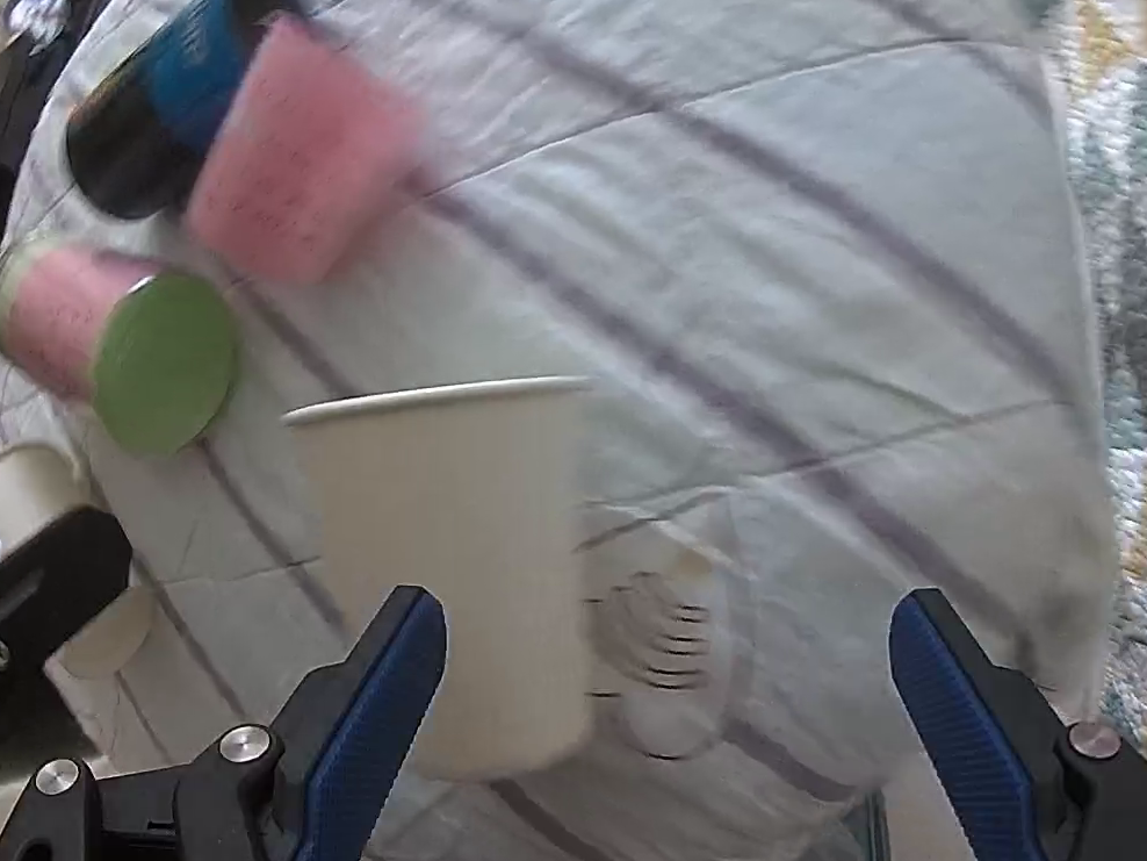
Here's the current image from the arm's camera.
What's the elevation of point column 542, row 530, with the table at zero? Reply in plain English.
Relative to the table, the height of point column 542, row 530 is 3.6 cm.
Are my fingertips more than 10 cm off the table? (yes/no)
no
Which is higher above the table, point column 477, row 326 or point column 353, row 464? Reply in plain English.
Of point column 477, row 326 and point column 353, row 464, point column 353, row 464 is higher.
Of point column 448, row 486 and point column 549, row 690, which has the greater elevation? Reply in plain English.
The one that's higher is point column 448, row 486.
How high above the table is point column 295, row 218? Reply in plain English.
Point column 295, row 218 is 3.4 cm above the table.
